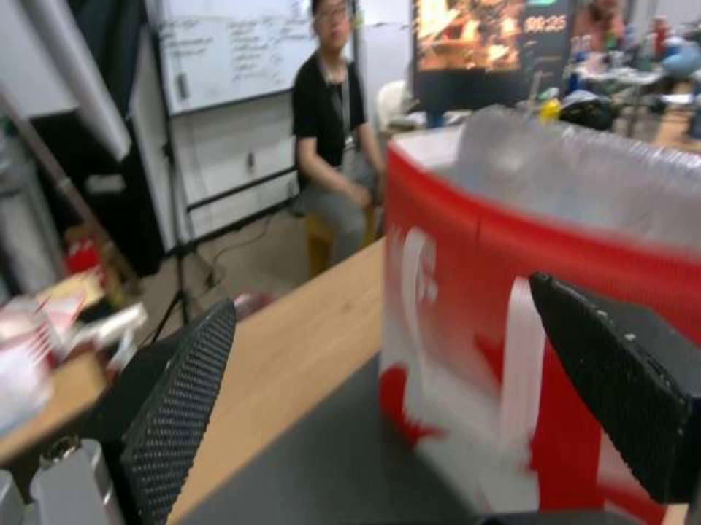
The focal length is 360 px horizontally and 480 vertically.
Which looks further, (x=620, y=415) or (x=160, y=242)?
(x=160, y=242)

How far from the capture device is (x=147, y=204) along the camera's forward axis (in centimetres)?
217.0

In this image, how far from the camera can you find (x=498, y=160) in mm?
458

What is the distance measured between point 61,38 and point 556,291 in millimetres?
1092

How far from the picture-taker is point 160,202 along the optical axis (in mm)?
2300

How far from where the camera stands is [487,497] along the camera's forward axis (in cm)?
34.1

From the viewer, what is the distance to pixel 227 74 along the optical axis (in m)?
2.219

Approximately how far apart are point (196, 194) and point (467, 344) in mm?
2456

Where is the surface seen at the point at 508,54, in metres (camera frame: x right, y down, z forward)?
(0.566, -0.583, 1.289)

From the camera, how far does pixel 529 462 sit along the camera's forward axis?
0.954 feet

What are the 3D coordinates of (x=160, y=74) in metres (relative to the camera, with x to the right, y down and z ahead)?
(-1.086, -0.816, 1.981)

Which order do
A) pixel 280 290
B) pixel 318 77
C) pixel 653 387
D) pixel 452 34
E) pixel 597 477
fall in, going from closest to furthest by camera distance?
pixel 653 387
pixel 597 477
pixel 452 34
pixel 318 77
pixel 280 290

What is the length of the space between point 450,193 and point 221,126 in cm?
241.7

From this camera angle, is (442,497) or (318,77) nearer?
(442,497)

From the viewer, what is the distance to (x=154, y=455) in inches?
2.96

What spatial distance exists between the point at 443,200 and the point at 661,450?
23.0cm

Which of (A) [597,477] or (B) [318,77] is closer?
(A) [597,477]

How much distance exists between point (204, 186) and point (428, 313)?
94.97 inches

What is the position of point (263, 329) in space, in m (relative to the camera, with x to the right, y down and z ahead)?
(-0.164, 0.085, 0.652)

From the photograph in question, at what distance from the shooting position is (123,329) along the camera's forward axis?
0.900 metres

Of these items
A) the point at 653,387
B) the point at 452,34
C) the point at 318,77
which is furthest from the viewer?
the point at 318,77

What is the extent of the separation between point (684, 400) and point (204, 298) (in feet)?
7.233

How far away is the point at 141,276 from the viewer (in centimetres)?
228.5
